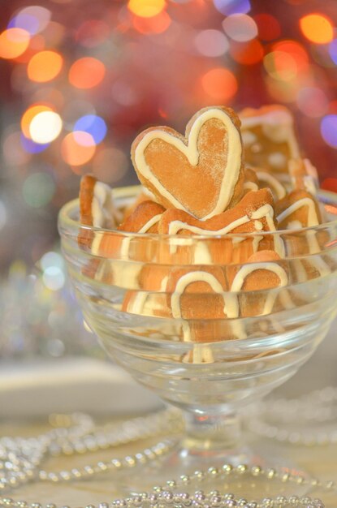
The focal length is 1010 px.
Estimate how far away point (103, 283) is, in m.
0.385
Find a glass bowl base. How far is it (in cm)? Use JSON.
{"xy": [219, 473], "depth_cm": 41.4}
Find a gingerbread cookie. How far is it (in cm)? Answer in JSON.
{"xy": [223, 225], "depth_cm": 37.3}
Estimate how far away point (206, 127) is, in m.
0.376
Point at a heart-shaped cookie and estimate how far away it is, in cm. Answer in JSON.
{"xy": [193, 163], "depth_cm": 38.1}
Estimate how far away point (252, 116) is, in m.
0.450
